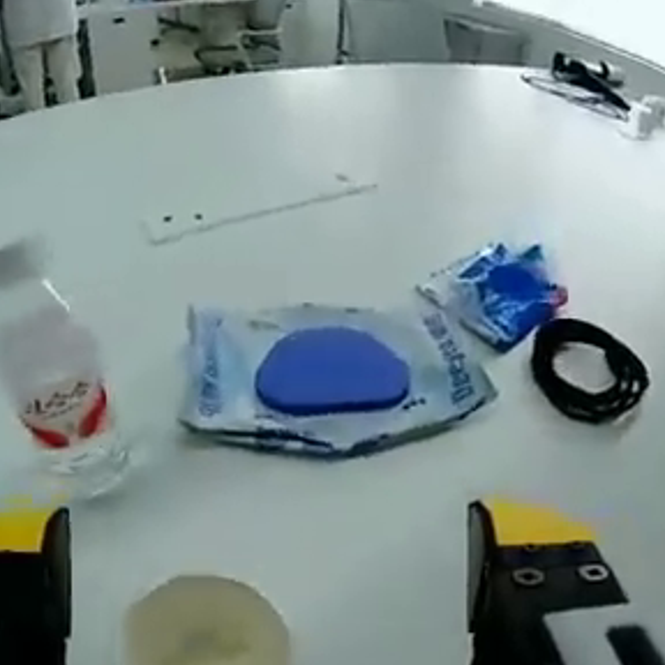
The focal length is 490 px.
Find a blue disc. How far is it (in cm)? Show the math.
Position in the image: (324, 370)
Opposite edges: (259, 371), (407, 371)
Apparent span = 407 - 259 = 148 px
Real span ≈ 10.8 cm
Distance = focal length * real span / apparent span = 490 * 10.8 / 148 = 35.8 cm
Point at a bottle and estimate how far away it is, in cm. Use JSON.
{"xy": [40, 347], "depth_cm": 19.6}
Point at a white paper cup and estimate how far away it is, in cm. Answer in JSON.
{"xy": [204, 645], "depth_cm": 15.0}
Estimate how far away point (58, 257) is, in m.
0.470
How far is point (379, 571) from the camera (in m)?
0.239
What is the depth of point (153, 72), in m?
3.038
